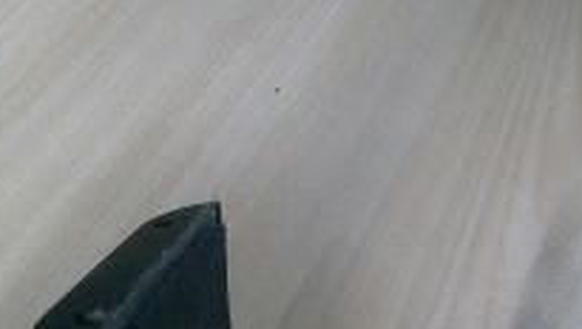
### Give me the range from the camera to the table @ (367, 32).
161 mm

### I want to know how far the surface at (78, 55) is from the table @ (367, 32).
70 mm

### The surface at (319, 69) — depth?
155 mm

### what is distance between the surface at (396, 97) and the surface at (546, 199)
44 mm

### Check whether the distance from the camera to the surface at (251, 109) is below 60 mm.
no

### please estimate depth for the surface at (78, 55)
160 mm

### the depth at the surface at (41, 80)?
156 mm

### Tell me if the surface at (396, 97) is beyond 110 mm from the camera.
yes

